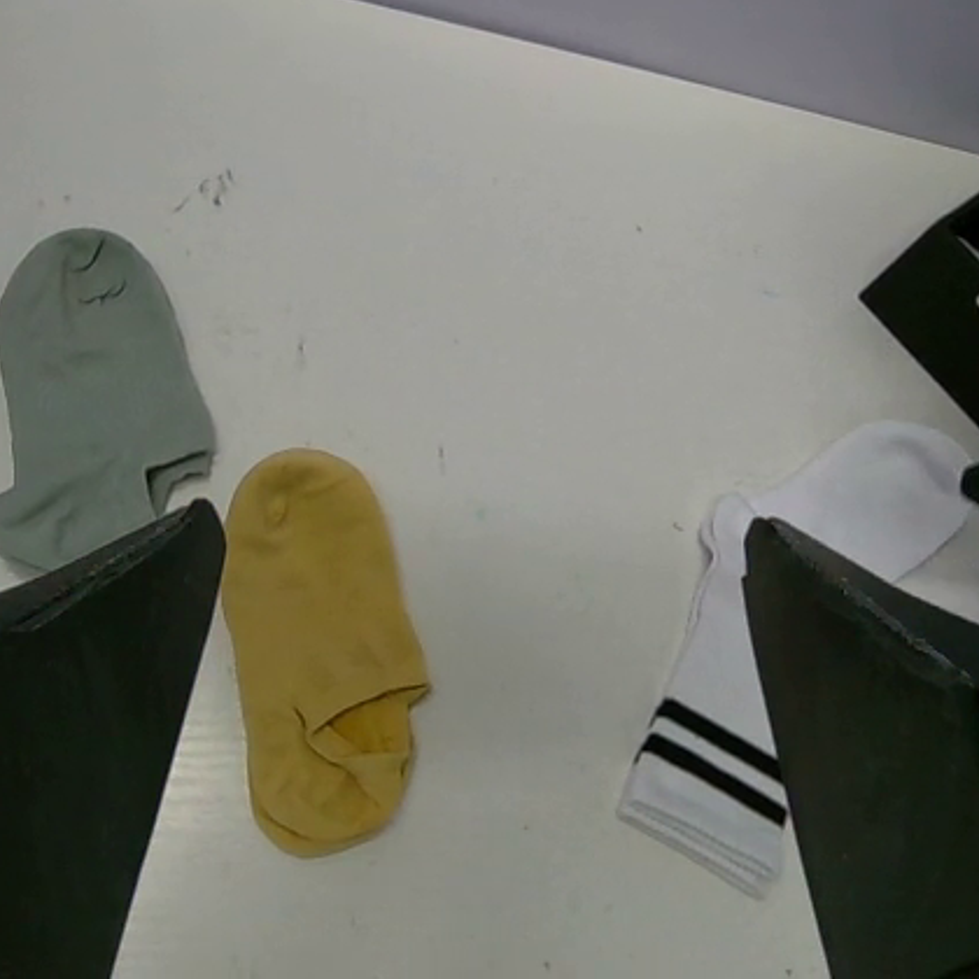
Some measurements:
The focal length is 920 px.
Gripper needs clearance from the white sock near (879, 499). Right or left? Format: JSON
=> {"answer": "left"}
Which of these two is farther away from the gripper's fingertips: the mustard sock near (329, 665) or the grey sock near (108, 418)? Format: JSON
=> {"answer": "grey sock"}
Which way in the image, up or down, should the robot move the white sock near (879, 499) to put it at the mustard sock near (329, 665)? Format: JSON
=> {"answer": "down"}
